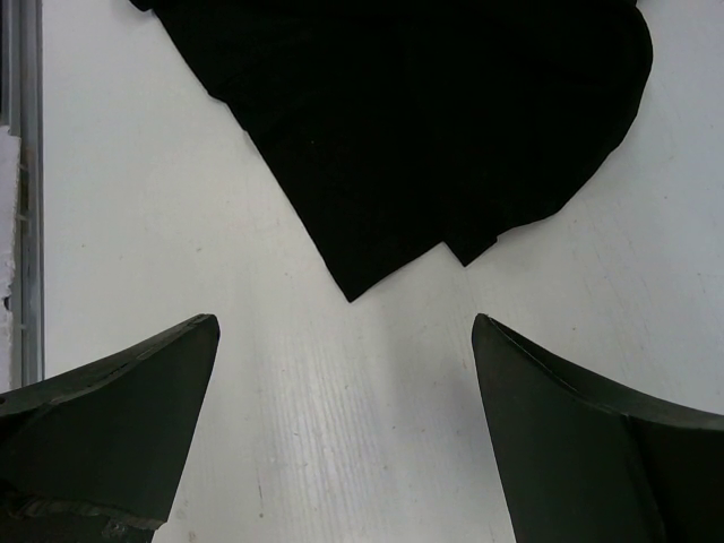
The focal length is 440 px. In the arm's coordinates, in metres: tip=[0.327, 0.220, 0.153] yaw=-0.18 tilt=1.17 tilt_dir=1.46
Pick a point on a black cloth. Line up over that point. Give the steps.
Black cloth: pixel (415, 125)
Spot straight below the gripper: (389, 363)
Gap right in the picture ≈ 0.022 m
Gap up in the picture ≈ 0.150 m
Picture right, in the arm's axes = (cos(yaw), sin(yaw)) = (cos(-0.18), sin(-0.18)) = (0.984, -0.179)
Picture up, in the arm's axes = (-sin(yaw), cos(yaw)) = (0.179, 0.984)
Move = gap right * picture right + gap up * picture up = 0.022 * (0.984, -0.179) + 0.150 * (0.179, 0.984) = (0.048, 0.144) m
Goal = tip + move = (0.327, 0.220) + (0.048, 0.144) = (0.375, 0.364) m
Distance to move = sqrt(0.048^2 + 0.144^2) = 0.152 m
Lined up before the move (within 0.02 m)? 0.152 >= 0.02, so no
